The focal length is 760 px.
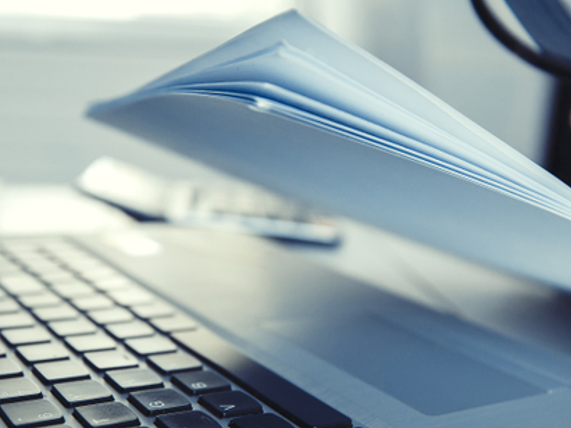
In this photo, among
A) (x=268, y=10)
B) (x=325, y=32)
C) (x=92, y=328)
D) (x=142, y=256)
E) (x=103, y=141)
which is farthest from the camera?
(x=268, y=10)

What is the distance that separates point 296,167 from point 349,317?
11cm

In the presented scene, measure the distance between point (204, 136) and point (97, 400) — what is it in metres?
0.23

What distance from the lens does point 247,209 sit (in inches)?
33.5

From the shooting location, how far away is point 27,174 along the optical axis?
2128 millimetres

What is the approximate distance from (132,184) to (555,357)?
63cm

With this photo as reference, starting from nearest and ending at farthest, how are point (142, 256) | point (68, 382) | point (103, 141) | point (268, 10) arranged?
point (68, 382) → point (142, 256) → point (103, 141) → point (268, 10)

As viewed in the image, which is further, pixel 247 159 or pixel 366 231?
pixel 366 231

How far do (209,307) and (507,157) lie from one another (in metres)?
0.26

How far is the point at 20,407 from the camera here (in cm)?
31

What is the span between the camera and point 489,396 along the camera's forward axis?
1.26ft

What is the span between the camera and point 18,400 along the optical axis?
0.32m

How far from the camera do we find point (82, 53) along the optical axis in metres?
2.10

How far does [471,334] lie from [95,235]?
0.36 meters

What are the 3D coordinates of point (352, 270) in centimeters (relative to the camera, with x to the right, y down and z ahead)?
(6, 6, 74)

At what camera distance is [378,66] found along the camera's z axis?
0.99 feet

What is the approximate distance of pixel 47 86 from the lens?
208 cm

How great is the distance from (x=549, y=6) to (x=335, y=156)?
0.65 ft

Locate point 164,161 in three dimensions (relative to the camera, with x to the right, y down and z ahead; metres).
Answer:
(-0.33, -0.14, 2.12)

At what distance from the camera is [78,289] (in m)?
0.52

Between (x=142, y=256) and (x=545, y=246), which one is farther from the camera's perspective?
(x=142, y=256)

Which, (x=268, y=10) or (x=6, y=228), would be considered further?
(x=268, y=10)

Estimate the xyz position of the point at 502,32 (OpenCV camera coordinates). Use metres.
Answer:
(0.14, -0.12, 0.50)
